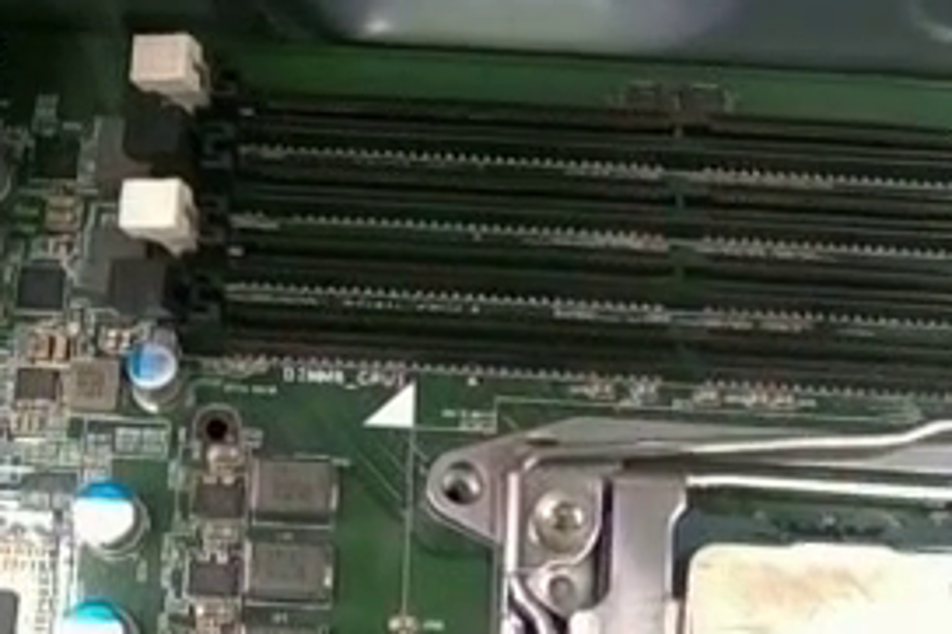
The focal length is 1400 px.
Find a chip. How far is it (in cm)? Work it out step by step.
Pixel: (292, 488)
Opposite edges: (250, 490), (337, 490)
Size in pixels = 337 - 250 = 87 px
Actual size: about 1.1 cm
Distance = focal length * actual size / size in pixels = 1400 * 1.1 / 87 = 17.7 cm
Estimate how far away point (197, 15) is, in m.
0.193
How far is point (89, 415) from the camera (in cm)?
18.3
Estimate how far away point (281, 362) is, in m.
0.185
